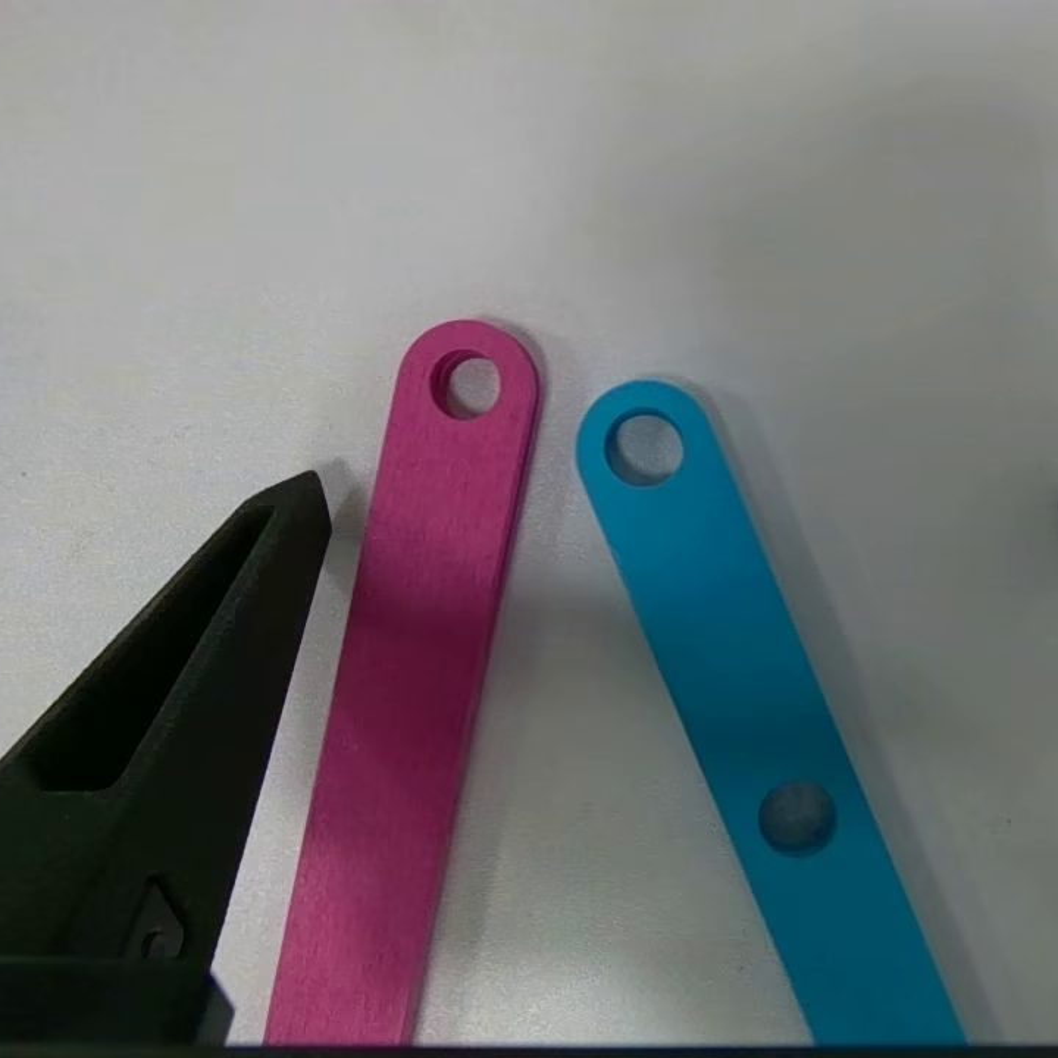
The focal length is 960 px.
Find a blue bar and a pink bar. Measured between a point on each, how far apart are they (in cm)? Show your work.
Blue bar: pixel (753, 704), depth ≈ 12.1 cm
Pink bar: pixel (415, 691), depth ≈ 12.3 cm
Difference in the image plane ≈ 4.3 cm
Depth difference = 12.3 - 12.1 = 0.2 cm
Total distance = √(difference in the image plane² + depth difference²) = √(4.3² + 0.2²) = 4.3 cm
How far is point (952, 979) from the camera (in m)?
0.126
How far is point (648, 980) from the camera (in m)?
0.127
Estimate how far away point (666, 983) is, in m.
0.127
